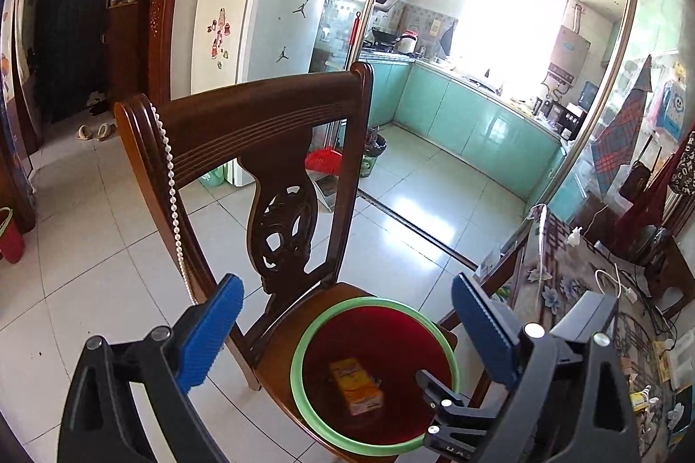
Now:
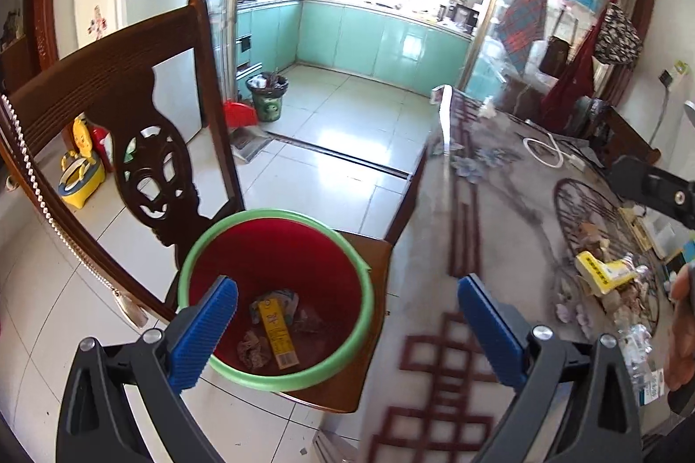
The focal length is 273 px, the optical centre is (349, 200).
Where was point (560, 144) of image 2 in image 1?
[622, 275]
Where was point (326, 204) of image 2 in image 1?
[395, 275]
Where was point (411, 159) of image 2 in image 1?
[482, 252]
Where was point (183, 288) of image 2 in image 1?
[301, 353]
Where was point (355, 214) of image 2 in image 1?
[418, 293]
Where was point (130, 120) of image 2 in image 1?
[281, 177]
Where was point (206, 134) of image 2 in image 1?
hidden
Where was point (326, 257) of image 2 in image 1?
[423, 349]
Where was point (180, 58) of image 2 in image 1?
hidden
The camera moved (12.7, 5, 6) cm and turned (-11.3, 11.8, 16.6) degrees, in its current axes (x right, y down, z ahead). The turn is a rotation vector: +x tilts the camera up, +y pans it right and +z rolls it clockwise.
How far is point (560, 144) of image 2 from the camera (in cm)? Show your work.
Match in image 1: (622, 275)
Lens distortion: too large to triangulate
Depth ≈ 61.7 cm
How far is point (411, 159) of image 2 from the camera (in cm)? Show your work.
Match in image 1: (482, 252)
Lens distortion: too large to triangulate
Depth ≈ 171.2 cm
